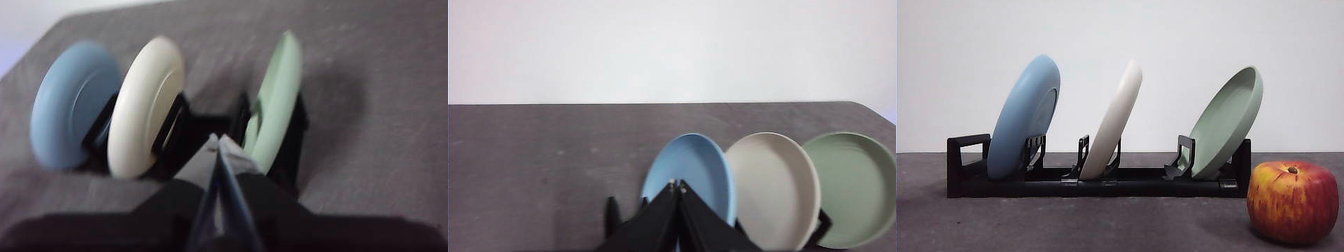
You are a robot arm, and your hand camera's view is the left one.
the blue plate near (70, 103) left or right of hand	left
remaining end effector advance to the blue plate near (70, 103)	293mm
